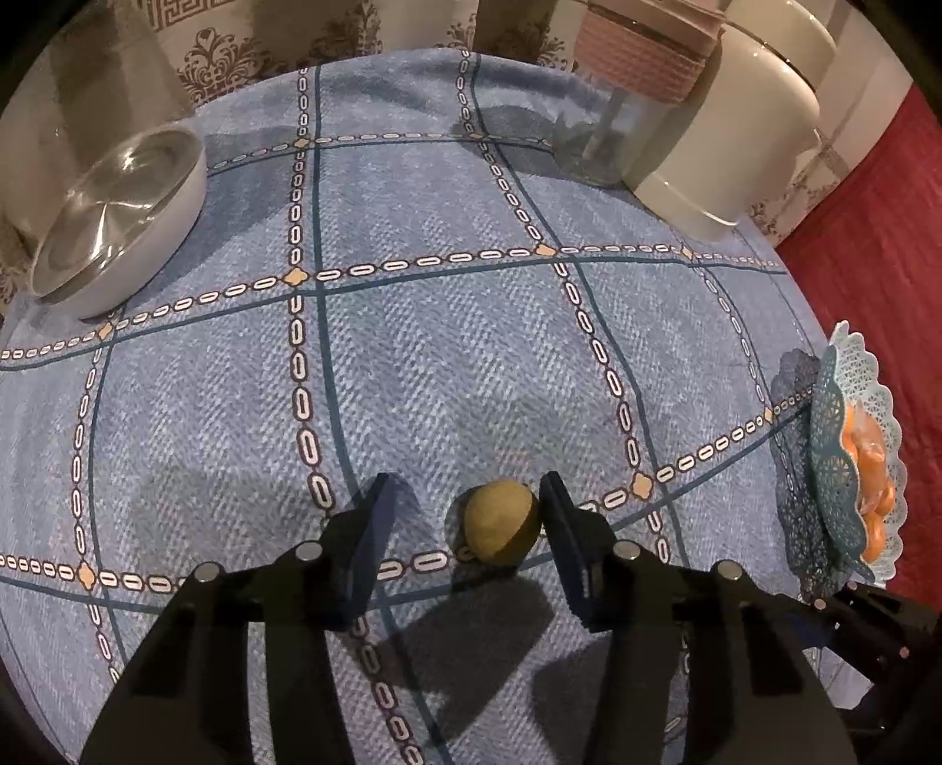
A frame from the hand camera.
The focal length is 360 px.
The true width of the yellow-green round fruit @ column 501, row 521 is 2.4 cm.
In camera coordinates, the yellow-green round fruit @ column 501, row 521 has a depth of 10.5 cm.
